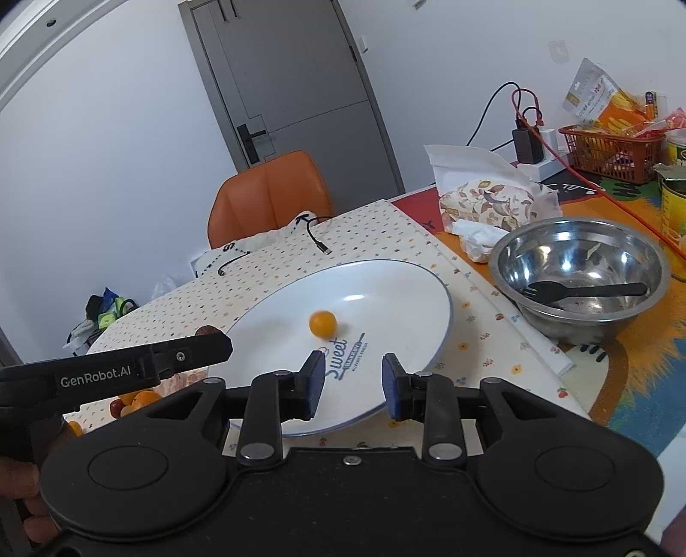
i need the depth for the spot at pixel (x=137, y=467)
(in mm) It's about 43 mm away.
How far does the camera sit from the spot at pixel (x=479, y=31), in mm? Maybe 658 mm.
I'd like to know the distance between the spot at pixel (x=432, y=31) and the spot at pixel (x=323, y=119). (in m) Roughly 0.932 m.
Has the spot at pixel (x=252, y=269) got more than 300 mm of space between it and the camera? Yes
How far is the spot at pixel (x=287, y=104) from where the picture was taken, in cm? That's 158.3 cm.
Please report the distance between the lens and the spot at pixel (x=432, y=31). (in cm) It's 85.0 cm away.
